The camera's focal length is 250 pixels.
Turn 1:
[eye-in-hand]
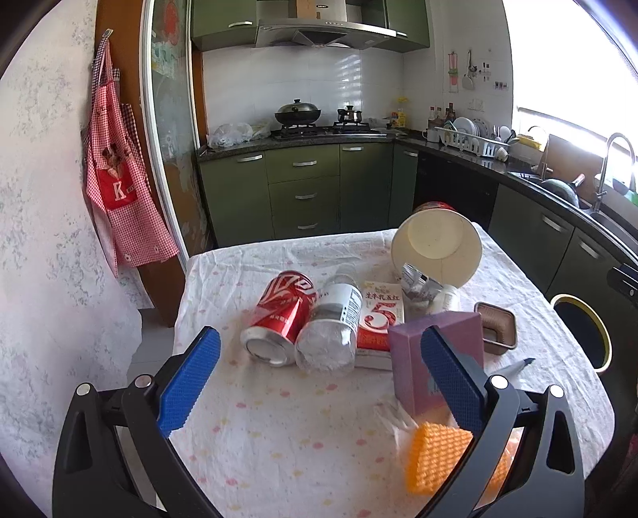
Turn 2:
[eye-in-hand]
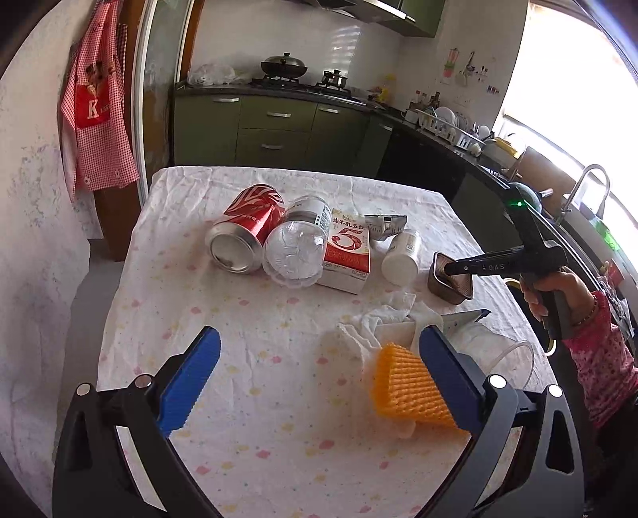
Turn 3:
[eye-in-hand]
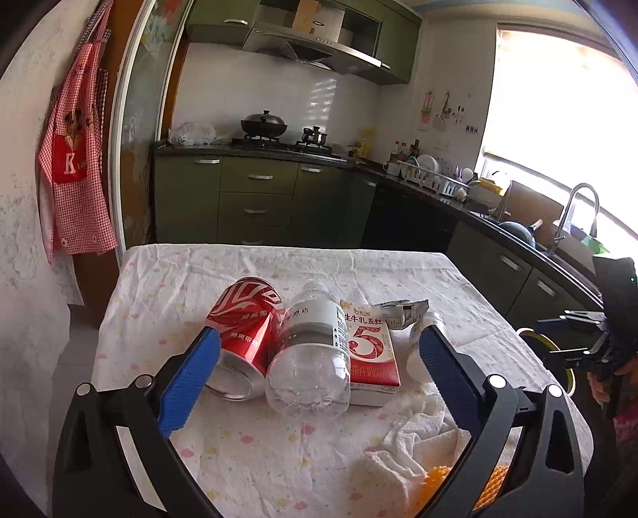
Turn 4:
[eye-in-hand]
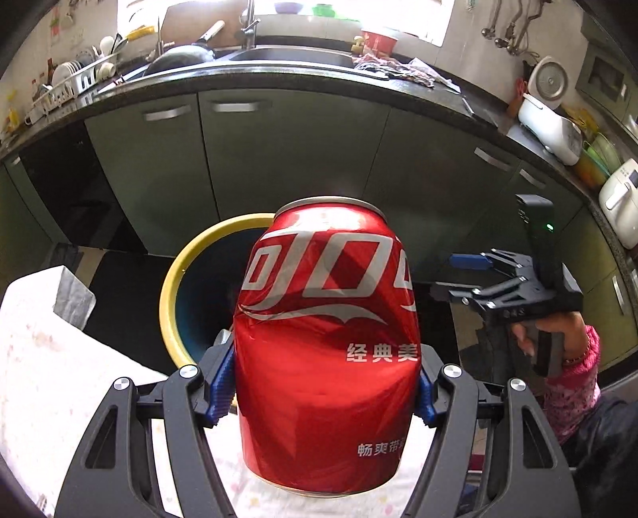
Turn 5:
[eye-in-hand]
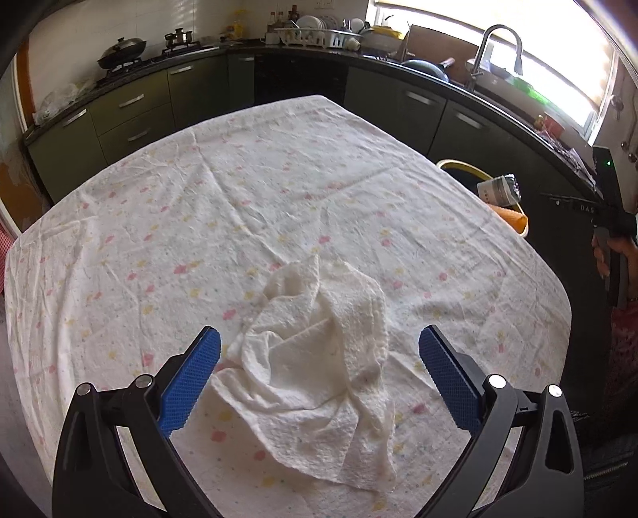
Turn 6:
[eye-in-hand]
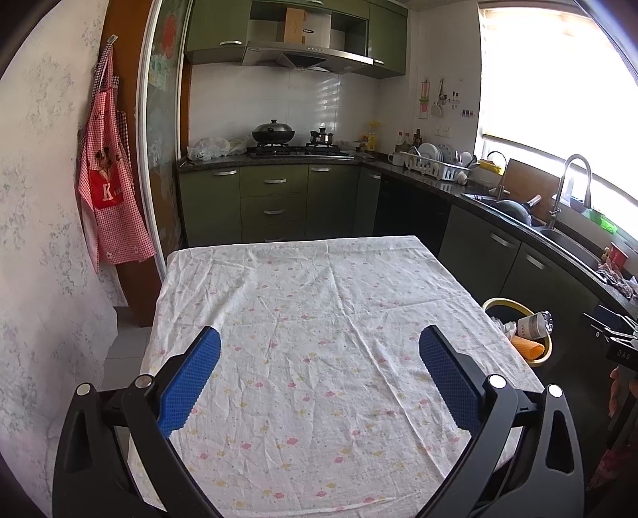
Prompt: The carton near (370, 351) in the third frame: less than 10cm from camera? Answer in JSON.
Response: {"value": false}

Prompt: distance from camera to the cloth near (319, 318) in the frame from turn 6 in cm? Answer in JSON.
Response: {"value_cm": 38.7}

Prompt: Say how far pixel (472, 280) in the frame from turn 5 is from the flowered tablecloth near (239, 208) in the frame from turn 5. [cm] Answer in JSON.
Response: {"value_cm": 23.2}

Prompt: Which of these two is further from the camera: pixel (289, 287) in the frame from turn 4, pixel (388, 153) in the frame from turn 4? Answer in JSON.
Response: {"value": "pixel (388, 153) in the frame from turn 4"}

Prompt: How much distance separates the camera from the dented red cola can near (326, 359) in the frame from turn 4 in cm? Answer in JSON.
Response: {"value_cm": 7.6}

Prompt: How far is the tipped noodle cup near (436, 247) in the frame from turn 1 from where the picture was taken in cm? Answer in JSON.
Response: {"value_cm": 32.5}

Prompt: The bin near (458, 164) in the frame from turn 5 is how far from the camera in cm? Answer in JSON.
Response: {"value_cm": 45.2}

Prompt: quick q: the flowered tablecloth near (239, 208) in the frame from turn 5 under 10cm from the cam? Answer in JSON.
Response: {"value": false}

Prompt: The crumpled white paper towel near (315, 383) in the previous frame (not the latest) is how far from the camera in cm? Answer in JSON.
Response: {"value_cm": 12.7}

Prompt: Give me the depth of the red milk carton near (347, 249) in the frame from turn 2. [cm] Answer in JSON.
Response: {"value_cm": 27.1}

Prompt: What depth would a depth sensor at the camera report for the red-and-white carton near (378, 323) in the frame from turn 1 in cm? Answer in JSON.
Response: {"value_cm": 26.4}

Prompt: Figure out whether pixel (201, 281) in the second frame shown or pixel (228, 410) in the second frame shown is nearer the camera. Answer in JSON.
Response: {"value": "pixel (228, 410) in the second frame shown"}

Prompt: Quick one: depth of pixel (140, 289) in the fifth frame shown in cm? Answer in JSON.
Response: {"value_cm": 15.9}

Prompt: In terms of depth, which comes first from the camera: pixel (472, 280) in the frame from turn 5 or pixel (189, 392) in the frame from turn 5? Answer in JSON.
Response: {"value": "pixel (189, 392) in the frame from turn 5"}

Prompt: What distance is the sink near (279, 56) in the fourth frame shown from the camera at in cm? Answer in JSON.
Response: {"value_cm": 58.0}

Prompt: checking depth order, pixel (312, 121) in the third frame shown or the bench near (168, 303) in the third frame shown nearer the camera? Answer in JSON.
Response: {"value": "bench near (168, 303) in the third frame shown"}

